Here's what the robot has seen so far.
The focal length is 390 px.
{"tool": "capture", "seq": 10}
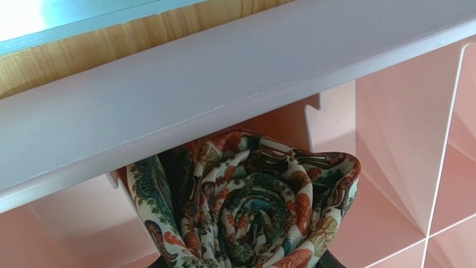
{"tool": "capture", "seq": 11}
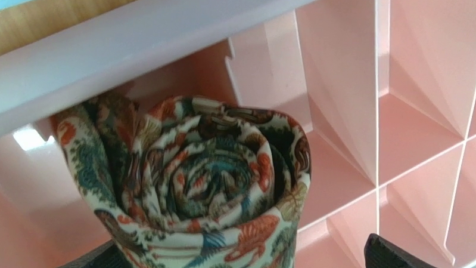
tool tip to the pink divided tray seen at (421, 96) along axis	4.5 in
